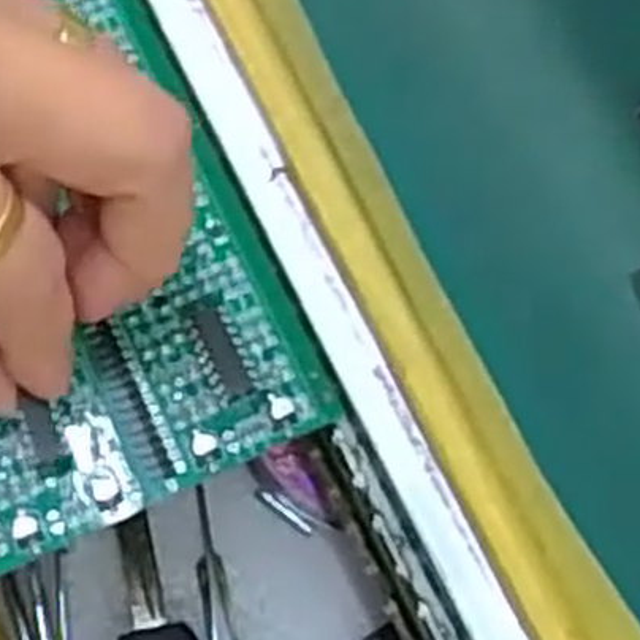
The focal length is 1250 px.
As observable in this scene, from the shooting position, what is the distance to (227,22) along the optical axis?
264 millimetres

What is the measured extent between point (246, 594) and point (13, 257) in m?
0.150

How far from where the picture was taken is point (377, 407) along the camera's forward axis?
25.2 centimetres

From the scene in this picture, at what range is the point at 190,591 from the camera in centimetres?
31.7

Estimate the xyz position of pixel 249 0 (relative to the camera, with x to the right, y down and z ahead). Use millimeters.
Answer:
(-15, -67, 262)

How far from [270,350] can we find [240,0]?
0.244ft

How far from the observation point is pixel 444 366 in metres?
0.245

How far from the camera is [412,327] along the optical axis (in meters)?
0.247

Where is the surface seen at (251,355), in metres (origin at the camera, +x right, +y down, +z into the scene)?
(-0.014, 0.007, 0.255)

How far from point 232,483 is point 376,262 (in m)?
0.095

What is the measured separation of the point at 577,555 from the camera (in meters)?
0.237

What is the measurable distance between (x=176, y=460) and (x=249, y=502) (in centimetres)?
7.5

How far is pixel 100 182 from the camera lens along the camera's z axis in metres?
0.200

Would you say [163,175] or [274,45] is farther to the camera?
[274,45]

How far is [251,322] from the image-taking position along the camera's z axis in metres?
0.257

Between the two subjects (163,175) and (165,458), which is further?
(165,458)

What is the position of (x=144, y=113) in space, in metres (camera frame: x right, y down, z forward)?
(-0.028, -0.033, 0.197)

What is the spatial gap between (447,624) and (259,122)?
0.109m

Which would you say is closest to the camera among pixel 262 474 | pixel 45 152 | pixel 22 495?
pixel 45 152

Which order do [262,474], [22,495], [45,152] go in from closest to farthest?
[45,152] → [22,495] → [262,474]

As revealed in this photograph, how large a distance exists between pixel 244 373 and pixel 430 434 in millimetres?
39

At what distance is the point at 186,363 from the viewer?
253mm

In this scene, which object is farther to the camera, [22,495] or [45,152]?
[22,495]
